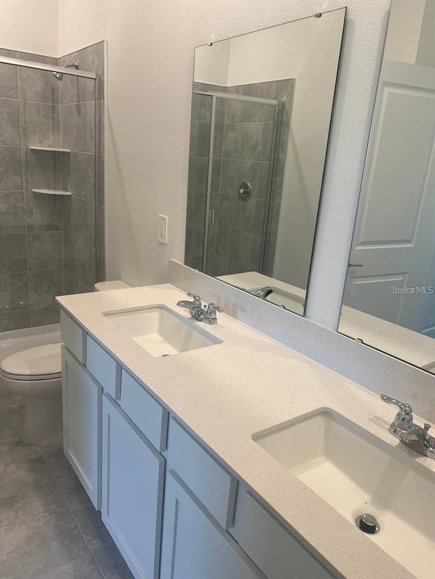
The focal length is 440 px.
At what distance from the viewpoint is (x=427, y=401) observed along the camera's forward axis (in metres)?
1.10

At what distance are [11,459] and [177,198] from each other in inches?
60.3

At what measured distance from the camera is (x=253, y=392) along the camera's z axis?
119cm

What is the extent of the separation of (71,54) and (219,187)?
174 centimetres

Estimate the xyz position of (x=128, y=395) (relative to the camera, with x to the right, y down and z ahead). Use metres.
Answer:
(-0.28, 0.33, 1.36)

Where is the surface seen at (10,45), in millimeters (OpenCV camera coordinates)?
(-1329, -1571, 2803)

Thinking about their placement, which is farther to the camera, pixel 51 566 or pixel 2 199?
pixel 2 199

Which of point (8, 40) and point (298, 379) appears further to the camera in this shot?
point (8, 40)

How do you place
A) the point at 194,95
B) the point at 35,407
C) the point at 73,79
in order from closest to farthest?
1. the point at 194,95
2. the point at 35,407
3. the point at 73,79

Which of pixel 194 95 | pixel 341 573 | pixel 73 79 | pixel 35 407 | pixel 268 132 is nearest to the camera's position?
pixel 341 573

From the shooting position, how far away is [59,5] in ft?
9.41

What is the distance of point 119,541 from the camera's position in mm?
1537

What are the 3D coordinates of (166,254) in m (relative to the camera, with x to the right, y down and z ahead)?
(-0.25, -0.17, 2.18)

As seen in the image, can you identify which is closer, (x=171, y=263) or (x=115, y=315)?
(x=115, y=315)

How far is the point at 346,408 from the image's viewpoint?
1.14 metres

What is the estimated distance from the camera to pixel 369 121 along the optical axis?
1.19 metres

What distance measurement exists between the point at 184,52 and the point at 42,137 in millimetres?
1544

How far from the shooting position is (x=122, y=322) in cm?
176

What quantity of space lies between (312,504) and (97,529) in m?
1.34

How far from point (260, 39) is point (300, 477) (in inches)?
54.6

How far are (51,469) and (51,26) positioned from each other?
109 inches

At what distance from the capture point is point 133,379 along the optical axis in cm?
131

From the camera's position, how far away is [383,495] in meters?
1.02
